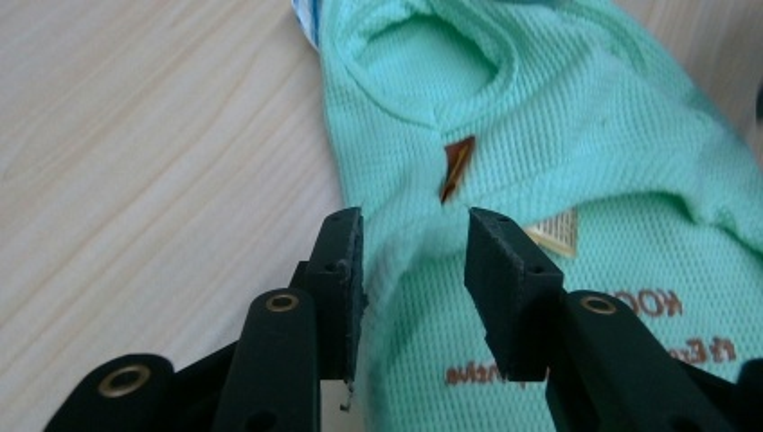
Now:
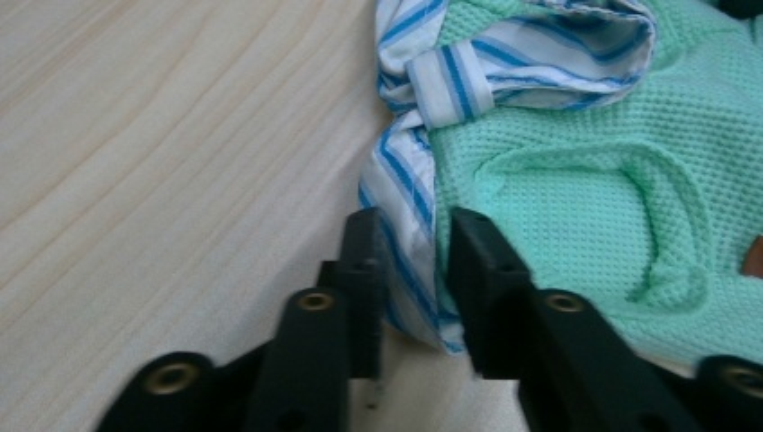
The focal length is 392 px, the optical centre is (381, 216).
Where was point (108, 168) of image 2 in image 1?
[182, 174]
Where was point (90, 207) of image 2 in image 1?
[170, 205]
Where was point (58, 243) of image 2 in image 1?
[146, 233]
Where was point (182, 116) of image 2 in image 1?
[238, 132]
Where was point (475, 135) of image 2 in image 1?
moved
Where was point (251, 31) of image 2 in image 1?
[291, 62]
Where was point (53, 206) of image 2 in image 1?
[142, 204]
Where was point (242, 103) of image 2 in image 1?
[285, 120]
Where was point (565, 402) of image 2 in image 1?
on the gripper
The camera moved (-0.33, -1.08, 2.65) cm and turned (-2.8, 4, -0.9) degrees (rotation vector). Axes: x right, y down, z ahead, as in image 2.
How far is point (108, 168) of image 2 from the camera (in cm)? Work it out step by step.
Same point in image 1: (182, 174)
Lens distortion: small
With the camera's turn undone = (182, 174) rotated by (2.8, -4, 0.9) degrees = (146, 149)
Disparity in x = 146 − 108 = 38 px
Pixels from centre = 146 − 381 = -235 px
Depth = (focal length × move right − pixels from centre × move ahead) / disparity = (392 × (-0.33) − (-235) × 2.65) / 38 = (-129.36 − (-622.75)) / 38 = 493.39 / 38 = 13.0 cm
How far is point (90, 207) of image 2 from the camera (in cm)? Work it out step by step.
Same point in image 1: (170, 205)
Lens distortion: small
With the camera's turn undone = (170, 205) rotated by (2.8, -4, 0.9) degrees = (133, 181)
Disparity in x = 133 − 90 = 43 px
Pixels from centre = 133 − 381 = -248 px
Depth = (focal length × move right − pixels from centre × move ahead) / disparity = (392 × (-0.33) − (-248) × 2.65) / 43 = (-129.36 − (-657.2)) / 43 = 527.84 / 43 = 12.3 cm
